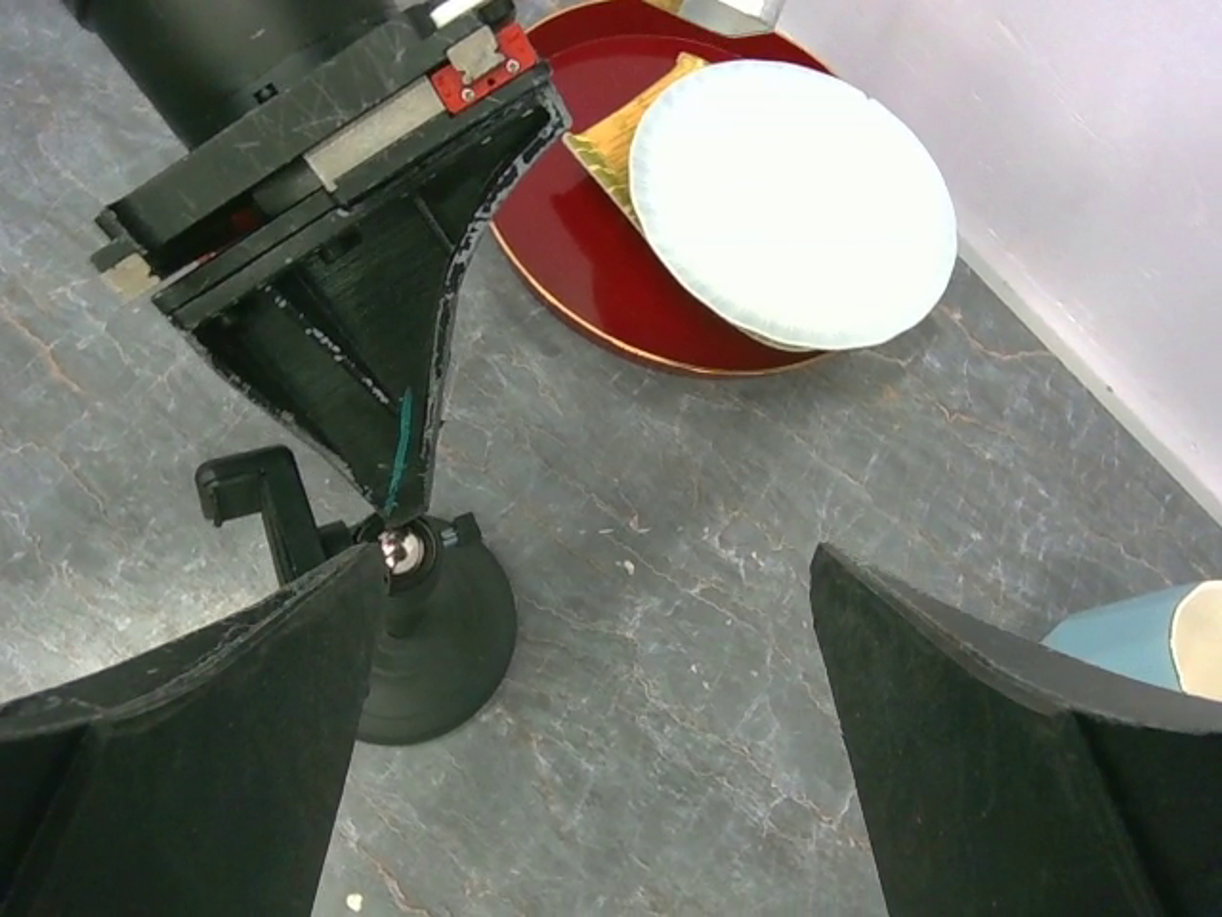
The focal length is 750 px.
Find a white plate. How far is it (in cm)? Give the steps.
Position in the image: (791, 201)
Opposite edges: (659, 99), (929, 311)
Size in the image = √((929 − 659)² + (311 − 99)²) = 343 px
Physical size ≈ 20.6 cm
Distance = focal length × physical size / size in the image = 750 × 20.6 / 343 = 45.0 cm
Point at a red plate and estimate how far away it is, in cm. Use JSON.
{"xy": [608, 48], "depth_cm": 53.6}
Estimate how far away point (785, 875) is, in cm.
37.4
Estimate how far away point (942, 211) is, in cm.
46.2
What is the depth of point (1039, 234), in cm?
52.8
